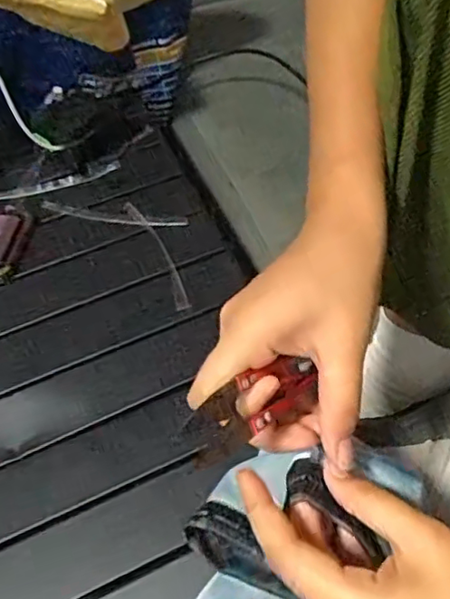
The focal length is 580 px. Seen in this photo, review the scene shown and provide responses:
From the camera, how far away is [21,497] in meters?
0.424

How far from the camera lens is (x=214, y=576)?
359mm

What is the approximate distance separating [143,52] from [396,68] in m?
0.516

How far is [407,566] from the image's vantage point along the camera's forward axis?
0.701ft

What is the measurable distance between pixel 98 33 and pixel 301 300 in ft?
1.507

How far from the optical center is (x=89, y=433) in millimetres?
448

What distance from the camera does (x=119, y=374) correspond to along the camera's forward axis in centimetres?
47.1

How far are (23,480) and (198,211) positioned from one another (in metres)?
0.291

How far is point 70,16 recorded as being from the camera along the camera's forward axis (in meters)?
0.585

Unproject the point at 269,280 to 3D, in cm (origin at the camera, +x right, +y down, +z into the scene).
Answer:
(2.3, -0.8, 26.9)

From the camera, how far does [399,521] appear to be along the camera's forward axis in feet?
0.753

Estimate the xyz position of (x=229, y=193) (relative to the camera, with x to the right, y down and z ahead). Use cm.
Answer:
(1.2, -11.2, 64.4)

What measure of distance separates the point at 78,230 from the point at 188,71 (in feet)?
0.921

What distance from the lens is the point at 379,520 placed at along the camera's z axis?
232mm

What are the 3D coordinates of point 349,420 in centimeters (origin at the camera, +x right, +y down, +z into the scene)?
(5.7, 5.4, 25.0)

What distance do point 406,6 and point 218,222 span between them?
359 millimetres

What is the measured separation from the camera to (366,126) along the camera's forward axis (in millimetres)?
290
